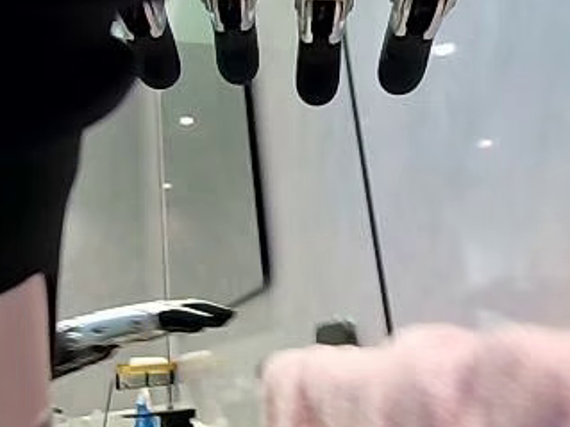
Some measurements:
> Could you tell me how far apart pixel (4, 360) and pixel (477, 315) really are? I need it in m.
0.27 m
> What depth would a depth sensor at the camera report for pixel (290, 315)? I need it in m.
About 0.54 m from the camera.
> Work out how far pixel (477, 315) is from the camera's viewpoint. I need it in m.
Its depth is about 0.30 m.
